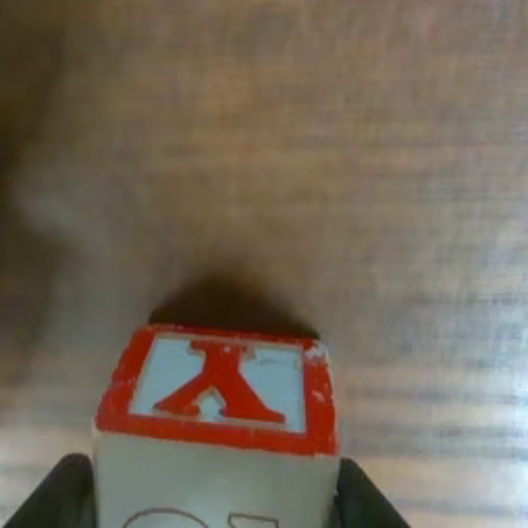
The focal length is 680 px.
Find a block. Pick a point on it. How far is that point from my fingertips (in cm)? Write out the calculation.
Where the fingertips would meet: pixel (204, 493), depth: about 9.5 cm
Block: pixel (215, 414), depth: about 8.6 cm
Ahead = object depth - fingertip depth = 8.6 - 9.5 = -0.9 cm
Right of the fingertips: about 0.1 cm
Down from the fingertips: about -1.3 cm
Total distance = sqrt(ahead^2 + right^2 + down^2) = sqrt((-0.9)^2 + 0.1^2 + (-1.3)^2) = 1.6 cm
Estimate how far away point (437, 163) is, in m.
0.095
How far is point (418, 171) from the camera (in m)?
0.095
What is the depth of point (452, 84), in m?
0.091
